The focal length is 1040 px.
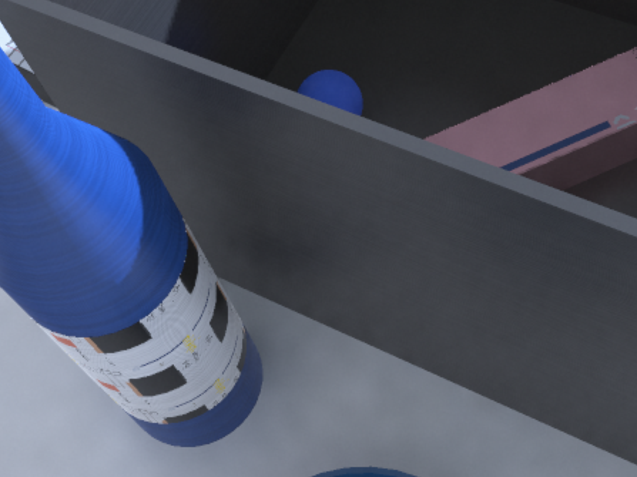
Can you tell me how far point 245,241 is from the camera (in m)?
0.521

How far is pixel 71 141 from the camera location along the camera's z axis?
1.210ft

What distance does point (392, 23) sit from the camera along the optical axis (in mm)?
662

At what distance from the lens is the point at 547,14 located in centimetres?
64.6

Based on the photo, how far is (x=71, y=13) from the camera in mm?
412

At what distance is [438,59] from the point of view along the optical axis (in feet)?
2.110

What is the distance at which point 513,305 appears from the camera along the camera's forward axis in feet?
1.381

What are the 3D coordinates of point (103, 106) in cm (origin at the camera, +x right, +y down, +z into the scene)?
(-9.5, -5.8, 46.5)

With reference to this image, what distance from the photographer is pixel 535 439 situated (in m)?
0.523

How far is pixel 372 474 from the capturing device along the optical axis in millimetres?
488

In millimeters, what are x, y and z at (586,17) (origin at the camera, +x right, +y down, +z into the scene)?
(165, -136, 640)
